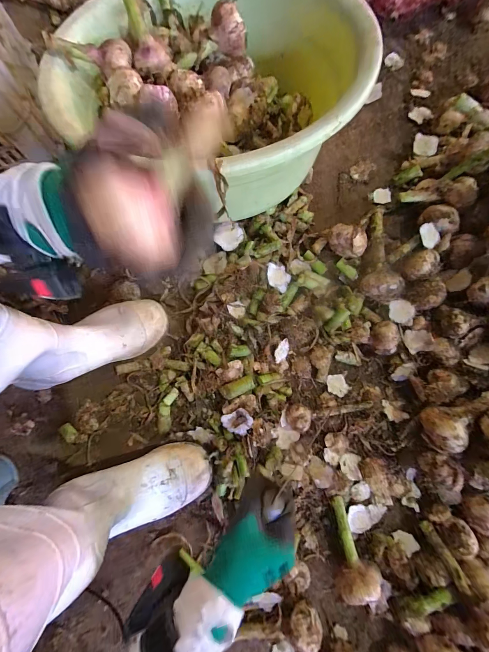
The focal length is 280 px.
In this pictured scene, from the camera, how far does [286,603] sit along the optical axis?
43.4cm

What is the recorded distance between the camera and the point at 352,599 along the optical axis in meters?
0.391

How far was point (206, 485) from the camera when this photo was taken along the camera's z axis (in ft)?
1.404

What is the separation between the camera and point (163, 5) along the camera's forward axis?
0.476m

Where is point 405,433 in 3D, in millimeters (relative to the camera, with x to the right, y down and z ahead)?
(266, 178, 469)

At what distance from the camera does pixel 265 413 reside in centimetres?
46.0

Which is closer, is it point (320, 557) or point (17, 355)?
point (17, 355)

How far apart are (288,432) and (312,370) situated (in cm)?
11.2

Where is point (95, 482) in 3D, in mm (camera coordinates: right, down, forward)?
(-209, 219, 398)

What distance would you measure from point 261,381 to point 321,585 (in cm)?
33.4

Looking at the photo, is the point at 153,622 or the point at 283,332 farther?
the point at 283,332

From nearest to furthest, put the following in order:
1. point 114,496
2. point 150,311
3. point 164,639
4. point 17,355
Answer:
point 164,639 → point 17,355 → point 114,496 → point 150,311

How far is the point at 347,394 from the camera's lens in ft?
1.604

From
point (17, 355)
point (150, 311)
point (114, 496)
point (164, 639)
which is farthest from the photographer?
point (150, 311)

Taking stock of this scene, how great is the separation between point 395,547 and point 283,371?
319 mm

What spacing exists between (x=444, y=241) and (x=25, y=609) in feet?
2.164

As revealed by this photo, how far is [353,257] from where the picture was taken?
0.507 metres

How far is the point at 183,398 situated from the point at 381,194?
0.531m

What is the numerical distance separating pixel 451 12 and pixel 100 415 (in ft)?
3.604

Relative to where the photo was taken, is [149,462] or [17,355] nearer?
[17,355]

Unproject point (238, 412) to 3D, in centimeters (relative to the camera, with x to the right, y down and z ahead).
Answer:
(-0.9, 13.4, 43.8)

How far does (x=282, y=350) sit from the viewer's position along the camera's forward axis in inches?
18.92

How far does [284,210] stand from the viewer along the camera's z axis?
51.4cm
